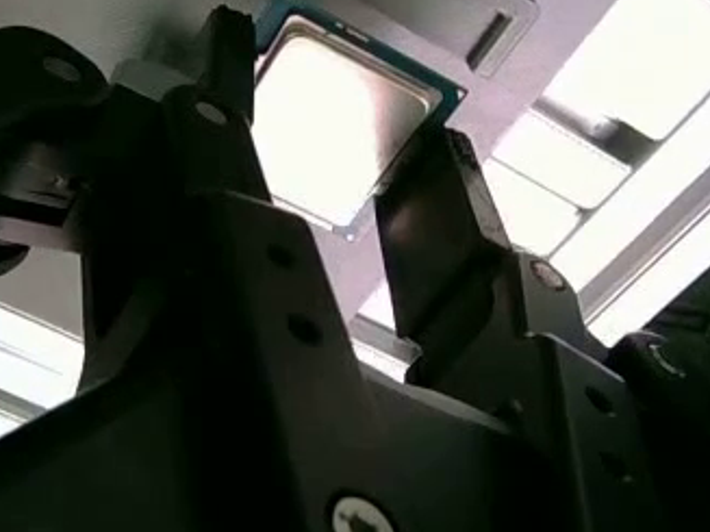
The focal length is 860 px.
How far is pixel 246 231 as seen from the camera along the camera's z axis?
8.9cm

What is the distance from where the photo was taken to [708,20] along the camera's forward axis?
18.5 centimetres

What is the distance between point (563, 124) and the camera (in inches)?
7.89

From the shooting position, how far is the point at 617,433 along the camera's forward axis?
0.310ft

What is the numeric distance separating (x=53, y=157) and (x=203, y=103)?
0.02 m

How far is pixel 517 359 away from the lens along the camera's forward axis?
0.11 meters

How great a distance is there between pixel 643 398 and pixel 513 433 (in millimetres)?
27

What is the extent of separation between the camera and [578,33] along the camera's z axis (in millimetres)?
177

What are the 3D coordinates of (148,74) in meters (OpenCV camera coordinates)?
(-0.030, -0.028, 0.121)

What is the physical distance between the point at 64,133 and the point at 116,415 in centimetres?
4.4

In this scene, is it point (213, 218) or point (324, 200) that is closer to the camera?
point (213, 218)

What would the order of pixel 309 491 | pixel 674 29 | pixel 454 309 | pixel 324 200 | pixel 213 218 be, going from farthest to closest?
pixel 674 29 > pixel 324 200 > pixel 454 309 > pixel 213 218 > pixel 309 491

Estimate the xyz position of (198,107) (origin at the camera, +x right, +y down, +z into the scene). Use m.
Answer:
(-0.020, -0.021, 0.110)

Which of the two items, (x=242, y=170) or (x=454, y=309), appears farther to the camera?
(x=454, y=309)

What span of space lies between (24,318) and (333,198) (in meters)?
0.12

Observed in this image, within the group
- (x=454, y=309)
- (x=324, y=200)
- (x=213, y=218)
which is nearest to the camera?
(x=213, y=218)

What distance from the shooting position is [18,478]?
0.06m

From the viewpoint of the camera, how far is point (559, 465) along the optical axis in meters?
0.09

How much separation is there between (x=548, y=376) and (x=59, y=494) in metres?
0.06

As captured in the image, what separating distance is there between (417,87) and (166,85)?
0.05m

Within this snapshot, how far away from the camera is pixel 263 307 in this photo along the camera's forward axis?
0.265ft

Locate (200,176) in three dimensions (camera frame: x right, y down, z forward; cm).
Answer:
(-1.8, -1.0, 9.7)

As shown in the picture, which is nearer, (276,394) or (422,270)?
(276,394)
